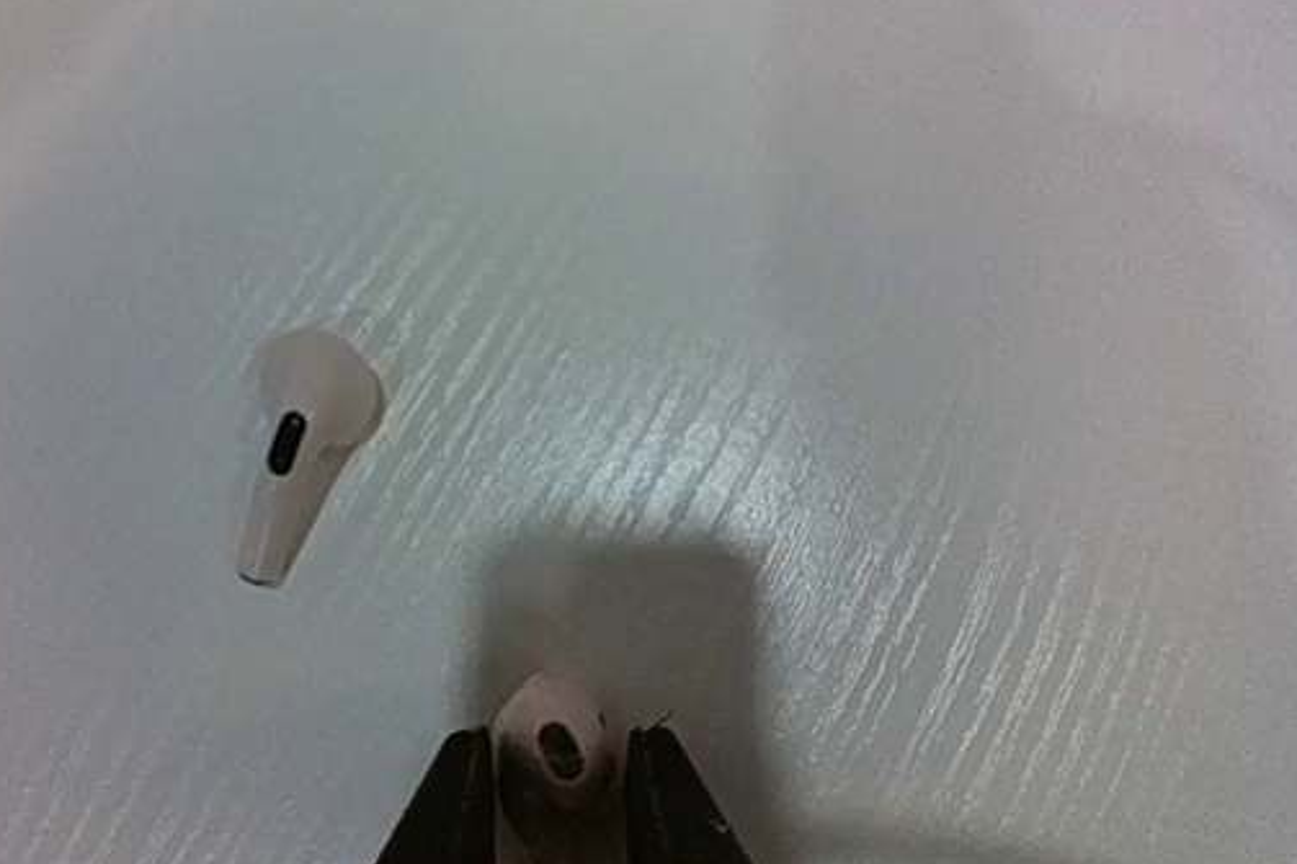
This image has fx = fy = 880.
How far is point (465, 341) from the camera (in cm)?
11.5
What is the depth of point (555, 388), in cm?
11.2
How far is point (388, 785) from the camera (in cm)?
9.8
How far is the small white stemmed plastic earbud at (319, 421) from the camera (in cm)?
11.6
